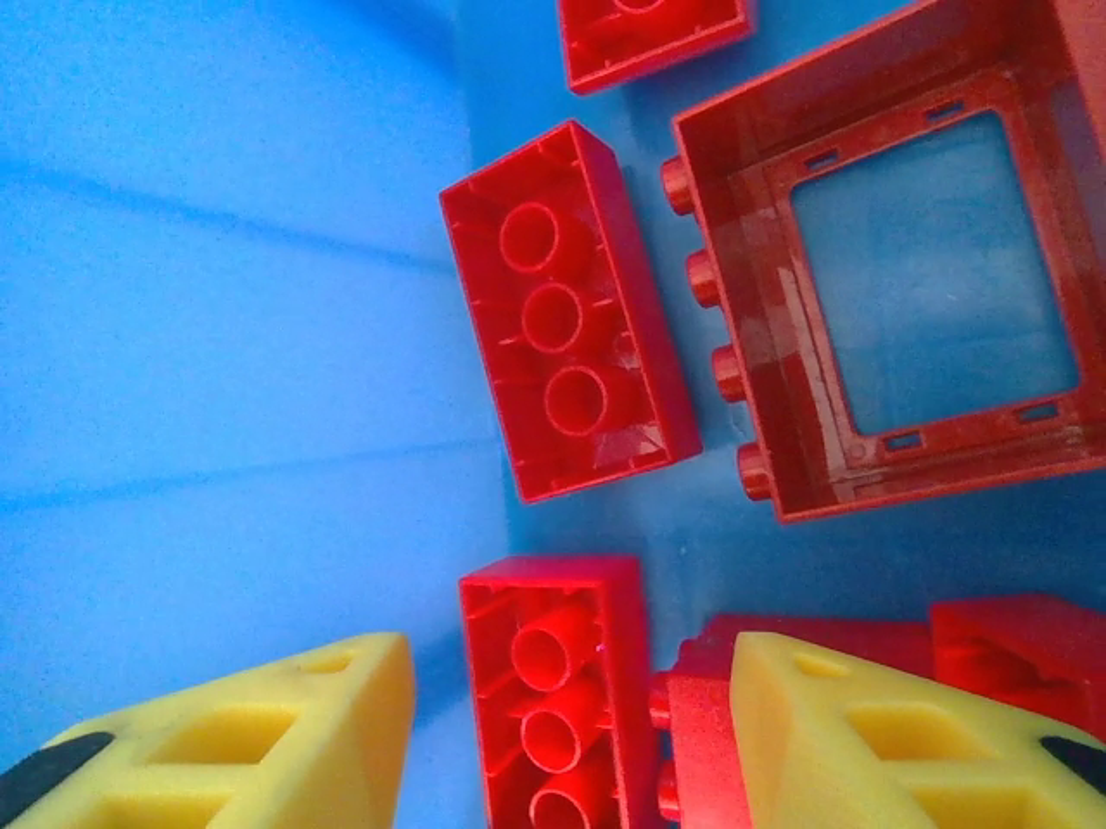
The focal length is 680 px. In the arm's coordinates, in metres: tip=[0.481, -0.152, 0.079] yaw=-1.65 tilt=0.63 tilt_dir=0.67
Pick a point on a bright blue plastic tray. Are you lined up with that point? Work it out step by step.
Bright blue plastic tray: at (254, 474)
Spot straight below the gripper: (681, 588)
Gap right in the image: about -0.047 m
Gap up in the image: about 0.026 m
Image right, in the arm's axes = (cos(yaw), sin(yaw)) = (cos(-1.65), sin(-1.65)) = (-0.079, -0.997)
Image up, in the arm's axes = (-sin(yaw), cos(yaw)) = (0.997, -0.079)
Move = gap right * image right + gap up * image up = -0.047 * (-0.079, -0.997) + 0.026 * (0.997, -0.079) = (0.030, 0.045) m
Target = tip + move = (0.481, -0.152) + (0.030, 0.045) = (0.511, -0.107) m
Length of the move = sqrt(0.030^2 + 0.045^2) = 0.054 m
Lined up (within 0.02 m)? 0.054 >= 0.02, so no
